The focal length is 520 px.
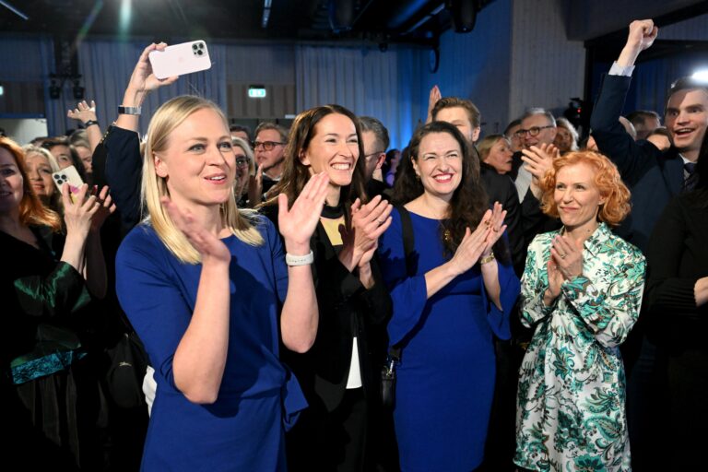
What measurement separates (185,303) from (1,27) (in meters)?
10.9

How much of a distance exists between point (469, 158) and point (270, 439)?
141 cm

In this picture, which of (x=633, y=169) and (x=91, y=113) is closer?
(x=633, y=169)

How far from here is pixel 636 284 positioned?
6.59 ft

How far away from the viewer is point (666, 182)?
2414 millimetres

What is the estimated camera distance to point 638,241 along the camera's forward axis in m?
2.41

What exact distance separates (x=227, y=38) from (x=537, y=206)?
9.18 meters

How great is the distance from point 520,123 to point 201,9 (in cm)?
714

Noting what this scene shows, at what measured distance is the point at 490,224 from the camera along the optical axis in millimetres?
1914

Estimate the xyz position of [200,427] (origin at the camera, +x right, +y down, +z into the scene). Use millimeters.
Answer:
(-355, 443, 1194)

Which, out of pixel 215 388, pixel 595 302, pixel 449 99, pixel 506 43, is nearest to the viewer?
pixel 215 388

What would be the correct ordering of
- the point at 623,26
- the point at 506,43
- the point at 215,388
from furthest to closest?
the point at 506,43 → the point at 623,26 → the point at 215,388

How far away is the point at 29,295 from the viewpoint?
5.82 feet

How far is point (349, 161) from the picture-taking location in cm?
199

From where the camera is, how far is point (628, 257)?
205cm

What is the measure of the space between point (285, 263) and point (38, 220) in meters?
1.32

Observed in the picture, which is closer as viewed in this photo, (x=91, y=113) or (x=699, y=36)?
(x=91, y=113)

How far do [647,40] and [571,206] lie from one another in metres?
0.94

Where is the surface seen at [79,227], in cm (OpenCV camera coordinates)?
(-104, -3, 196)

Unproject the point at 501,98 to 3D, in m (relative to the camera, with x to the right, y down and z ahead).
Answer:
(2.20, -2.06, 7.73)

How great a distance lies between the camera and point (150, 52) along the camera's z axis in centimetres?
212

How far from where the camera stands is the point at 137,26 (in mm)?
9555

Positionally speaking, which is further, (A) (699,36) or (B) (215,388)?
(A) (699,36)
